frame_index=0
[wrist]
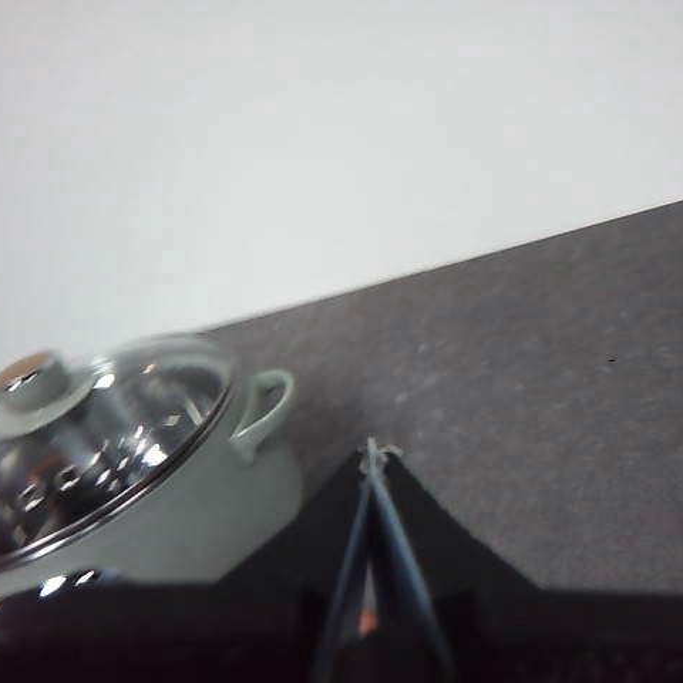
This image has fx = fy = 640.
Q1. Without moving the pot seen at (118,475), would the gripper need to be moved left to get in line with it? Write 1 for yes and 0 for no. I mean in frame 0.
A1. 1

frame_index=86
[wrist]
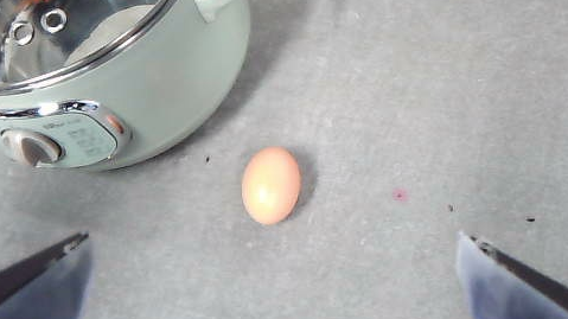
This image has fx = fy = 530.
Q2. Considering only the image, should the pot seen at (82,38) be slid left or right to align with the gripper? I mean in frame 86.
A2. Right.

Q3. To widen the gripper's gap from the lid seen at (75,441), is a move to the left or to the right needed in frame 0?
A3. Right.

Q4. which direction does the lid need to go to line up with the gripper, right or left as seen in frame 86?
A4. Right.

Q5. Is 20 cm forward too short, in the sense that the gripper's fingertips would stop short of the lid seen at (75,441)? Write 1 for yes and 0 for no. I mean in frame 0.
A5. 1

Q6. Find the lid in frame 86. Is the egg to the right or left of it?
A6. Right.

